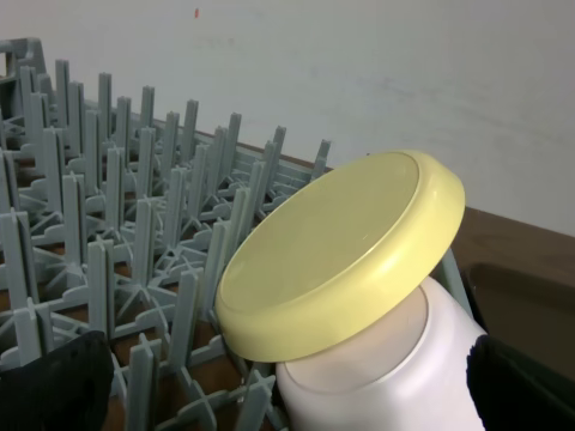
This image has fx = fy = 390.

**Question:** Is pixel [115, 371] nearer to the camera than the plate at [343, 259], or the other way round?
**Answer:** the plate at [343, 259]

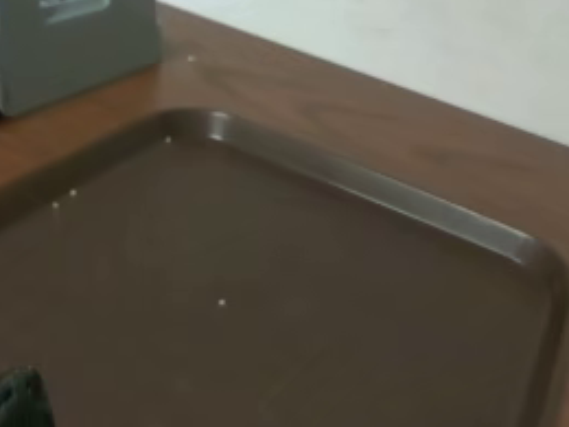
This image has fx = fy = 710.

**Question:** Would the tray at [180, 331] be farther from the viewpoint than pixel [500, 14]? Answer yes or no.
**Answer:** no

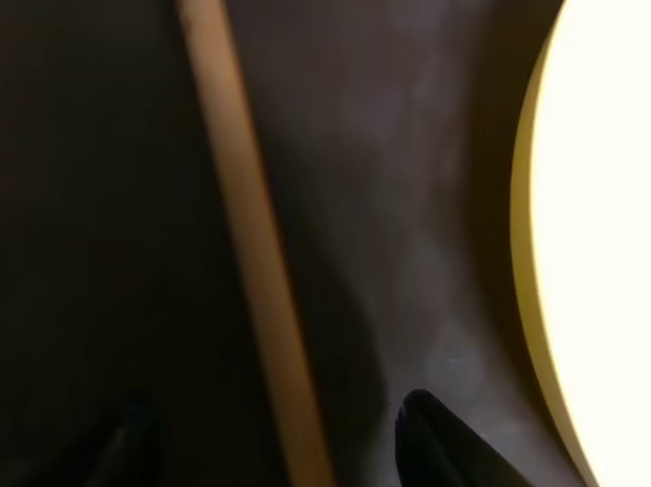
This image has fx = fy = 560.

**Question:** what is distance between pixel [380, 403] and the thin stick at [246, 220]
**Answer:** 0.043 m

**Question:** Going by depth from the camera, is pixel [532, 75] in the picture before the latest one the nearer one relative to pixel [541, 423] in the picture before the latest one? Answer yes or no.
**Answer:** no

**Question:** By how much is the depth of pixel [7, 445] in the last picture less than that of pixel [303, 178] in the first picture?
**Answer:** 0.413 m

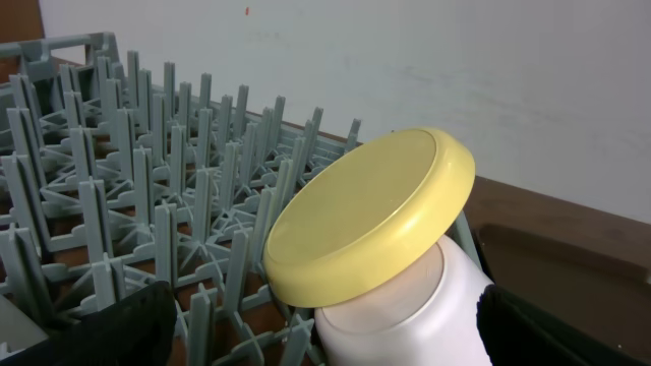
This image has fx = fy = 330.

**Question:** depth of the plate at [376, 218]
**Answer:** 0.193 m

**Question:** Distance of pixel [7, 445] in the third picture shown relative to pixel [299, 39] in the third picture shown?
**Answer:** 0.091 m

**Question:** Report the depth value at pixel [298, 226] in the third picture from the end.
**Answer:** 0.427 m

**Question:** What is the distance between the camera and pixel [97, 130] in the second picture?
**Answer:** 0.490 m

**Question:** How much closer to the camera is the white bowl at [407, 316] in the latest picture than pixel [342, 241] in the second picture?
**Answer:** 0.256 m

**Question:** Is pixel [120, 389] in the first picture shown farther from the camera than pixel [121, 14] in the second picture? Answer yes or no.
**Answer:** no

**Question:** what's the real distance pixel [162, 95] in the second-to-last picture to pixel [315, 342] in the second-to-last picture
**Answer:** 0.053 m

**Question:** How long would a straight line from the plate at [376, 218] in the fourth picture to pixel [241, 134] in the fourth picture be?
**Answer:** 0.331 m

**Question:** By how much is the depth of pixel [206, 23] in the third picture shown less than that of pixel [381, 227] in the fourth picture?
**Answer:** 0.082 m

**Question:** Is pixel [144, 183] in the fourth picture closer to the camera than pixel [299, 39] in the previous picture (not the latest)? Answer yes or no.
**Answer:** no

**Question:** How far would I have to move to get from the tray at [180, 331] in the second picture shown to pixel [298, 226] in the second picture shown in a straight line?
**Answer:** 0.111 m

